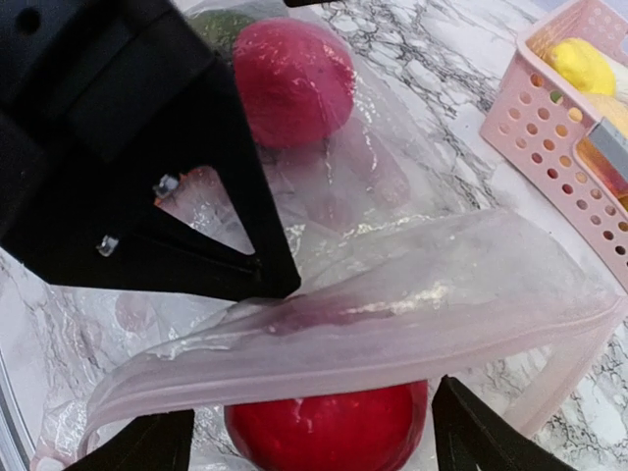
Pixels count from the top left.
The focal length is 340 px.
Of the two sideways gaps around the pink basket seen at (549, 147), is the gap to the left border the smaller one?

no

Pushed sideways the short way to the frame's border, which border does the pink basket seen at (549, 147) hit, right or left?

right

